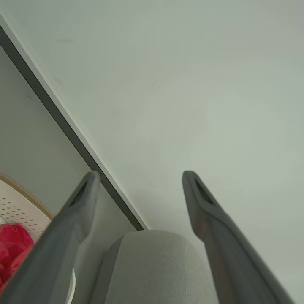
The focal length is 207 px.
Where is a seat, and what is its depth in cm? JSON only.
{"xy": [152, 266], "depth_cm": 60.4}
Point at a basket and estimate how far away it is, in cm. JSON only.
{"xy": [13, 200], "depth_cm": 40.4}
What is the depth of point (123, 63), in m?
0.586
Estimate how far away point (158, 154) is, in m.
0.756
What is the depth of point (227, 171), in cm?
74.9
